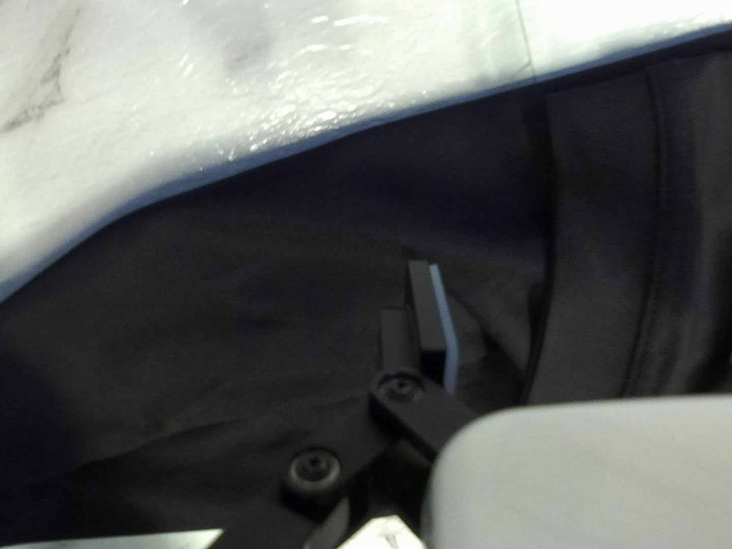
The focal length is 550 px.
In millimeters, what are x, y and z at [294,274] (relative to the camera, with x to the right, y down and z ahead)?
(-29, 0, 219)

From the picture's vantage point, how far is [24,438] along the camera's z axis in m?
0.285

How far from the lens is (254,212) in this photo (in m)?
0.210

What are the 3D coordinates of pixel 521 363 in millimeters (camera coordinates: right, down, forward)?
(60, 35, 213)

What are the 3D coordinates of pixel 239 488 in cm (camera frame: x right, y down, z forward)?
(-6.8, 11.5, 29.1)

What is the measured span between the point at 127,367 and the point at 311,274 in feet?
0.364

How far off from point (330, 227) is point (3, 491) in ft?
0.860

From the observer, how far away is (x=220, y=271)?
225mm

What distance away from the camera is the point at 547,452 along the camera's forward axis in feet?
0.231

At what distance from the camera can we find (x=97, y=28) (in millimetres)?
199

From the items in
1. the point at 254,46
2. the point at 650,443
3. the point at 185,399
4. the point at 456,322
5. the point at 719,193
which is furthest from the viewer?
the point at 185,399

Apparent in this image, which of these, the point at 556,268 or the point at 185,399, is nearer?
the point at 556,268

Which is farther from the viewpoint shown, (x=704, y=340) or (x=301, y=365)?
(x=301, y=365)

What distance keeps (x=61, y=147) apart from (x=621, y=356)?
9.02 inches

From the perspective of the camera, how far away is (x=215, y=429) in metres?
0.279

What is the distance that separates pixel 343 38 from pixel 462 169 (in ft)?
0.195

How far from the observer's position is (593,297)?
0.601ft

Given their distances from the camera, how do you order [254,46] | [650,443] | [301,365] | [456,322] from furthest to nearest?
[301,365] > [456,322] > [254,46] > [650,443]

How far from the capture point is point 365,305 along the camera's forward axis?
22.0 centimetres

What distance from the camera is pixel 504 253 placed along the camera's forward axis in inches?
7.51

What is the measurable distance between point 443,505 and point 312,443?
3.4 cm

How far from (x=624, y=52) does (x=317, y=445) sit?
156 millimetres

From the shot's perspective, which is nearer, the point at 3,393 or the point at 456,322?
the point at 456,322
